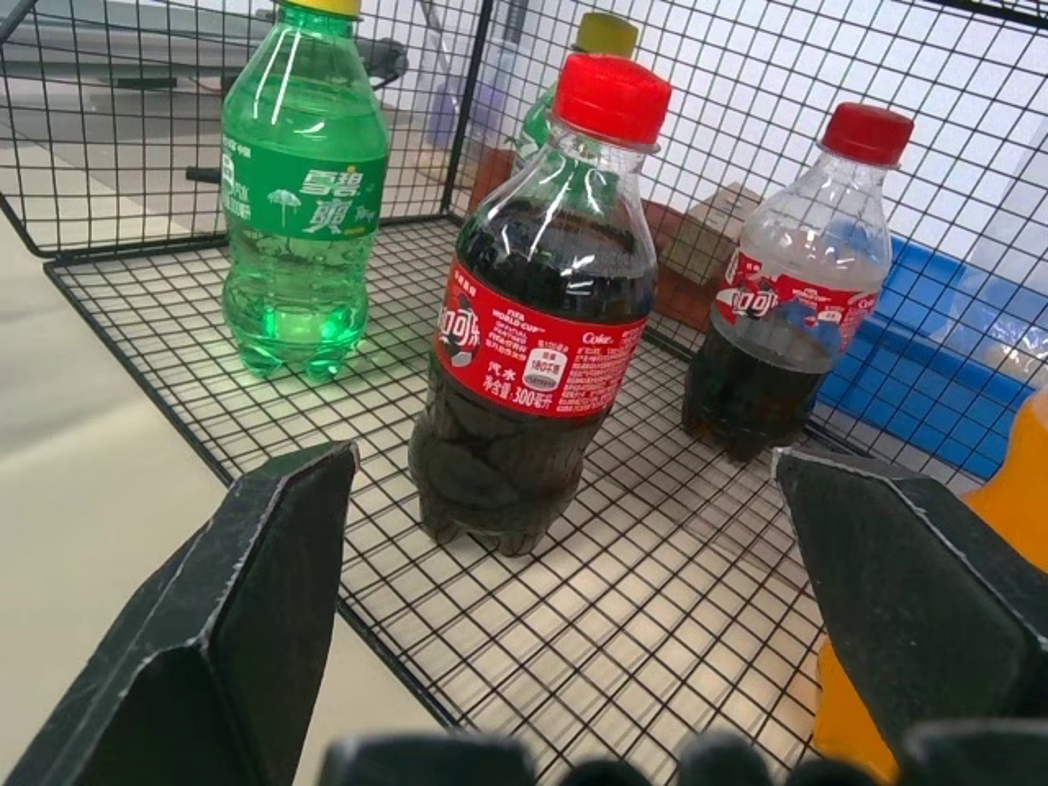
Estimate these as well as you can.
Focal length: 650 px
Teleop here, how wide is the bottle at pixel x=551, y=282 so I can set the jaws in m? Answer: 0.060
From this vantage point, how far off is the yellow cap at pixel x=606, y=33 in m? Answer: 0.314
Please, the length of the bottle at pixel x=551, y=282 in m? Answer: 0.151
